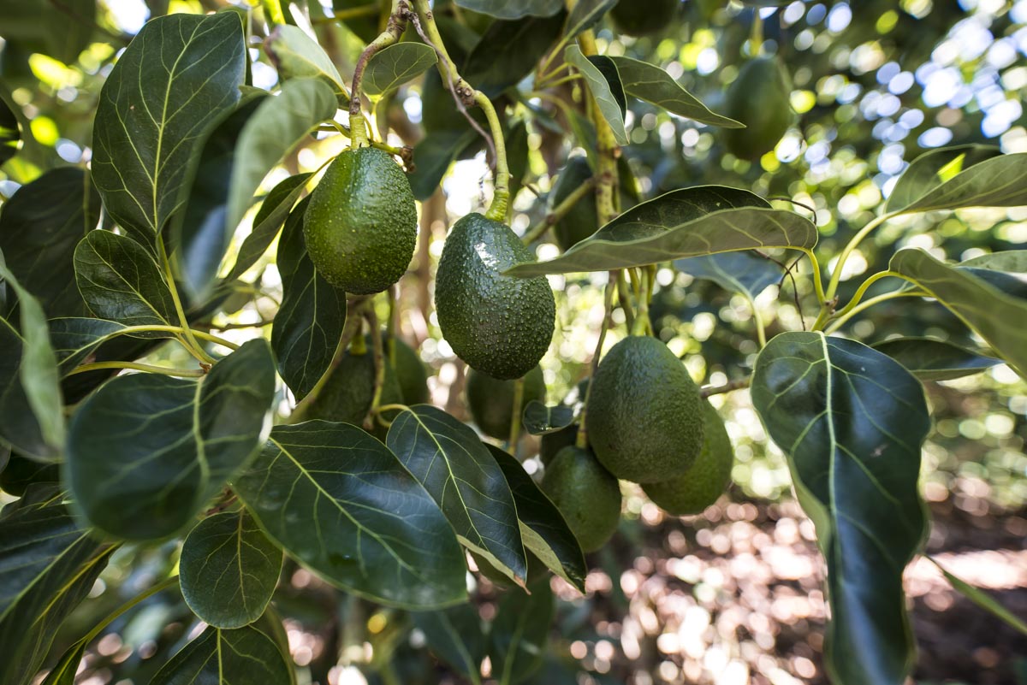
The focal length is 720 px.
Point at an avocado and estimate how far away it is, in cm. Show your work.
Pixel: (491, 299)
Endpoints: (464, 217), (518, 377)
Apparent size = √((518 - 464)² + (377 - 217)²) = 169 px
Physical size ≈ 9.9 cm
Depth = focal length · physical size / apparent size = 720 · 9.9 / 169 = 42.2 cm
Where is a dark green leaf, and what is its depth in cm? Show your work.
Pixel: (163, 113)
Endpoints: (117, 221), (205, 16)
Apparent size = √((205 - 117)² + (221 - 16)²) = 223 px
Physical size ≈ 13.0 cm
Depth = focal length · physical size / apparent size = 720 · 13.0 / 223 = 42.0 cm
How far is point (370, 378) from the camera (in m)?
0.54
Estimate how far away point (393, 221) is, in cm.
39.4
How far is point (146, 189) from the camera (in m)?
0.43
